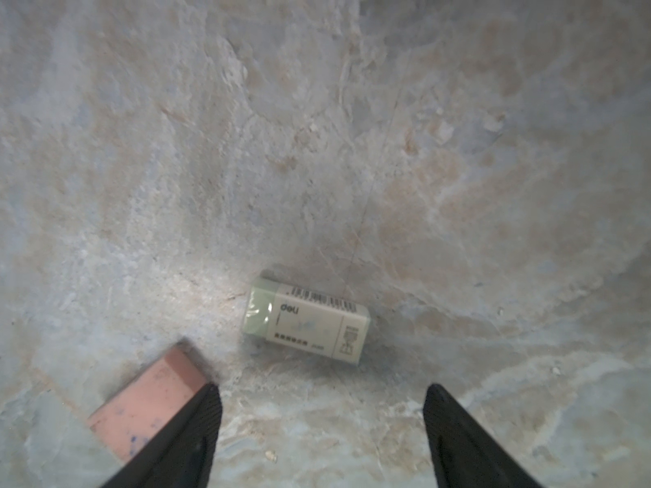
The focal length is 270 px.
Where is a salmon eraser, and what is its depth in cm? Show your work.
Location: (132, 417)
Edges: (104, 443), (189, 359)
Size in pixels = sqrt((189 - 104)^2 + (443 - 359)^2) = 120 px
Physical size: about 4.7 cm
Depth = focal length * physical size / size in pixels = 270 * 4.7 / 120 = 10.6 cm
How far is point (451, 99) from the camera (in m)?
0.092
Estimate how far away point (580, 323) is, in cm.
10.5
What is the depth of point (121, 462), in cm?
12.3
